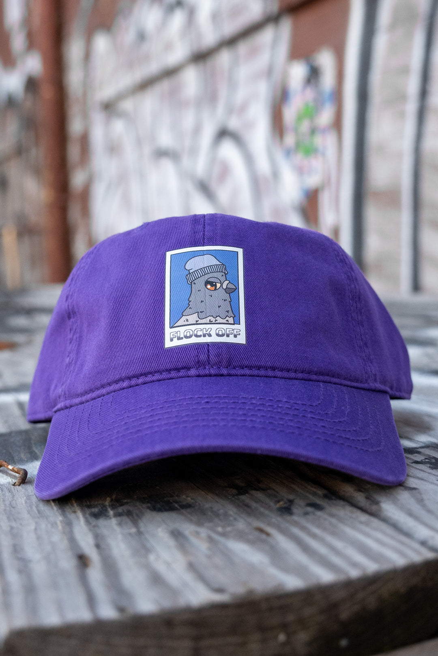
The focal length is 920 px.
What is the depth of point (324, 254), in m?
0.49
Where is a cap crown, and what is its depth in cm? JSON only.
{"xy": [278, 308], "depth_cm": 45.1}
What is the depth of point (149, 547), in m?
0.36
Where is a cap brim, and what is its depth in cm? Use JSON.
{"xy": [224, 429], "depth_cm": 39.4}
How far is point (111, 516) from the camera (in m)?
0.39
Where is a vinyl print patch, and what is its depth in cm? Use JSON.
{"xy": [205, 296], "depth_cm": 44.9}
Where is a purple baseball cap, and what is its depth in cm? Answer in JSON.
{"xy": [217, 353], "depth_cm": 43.6}
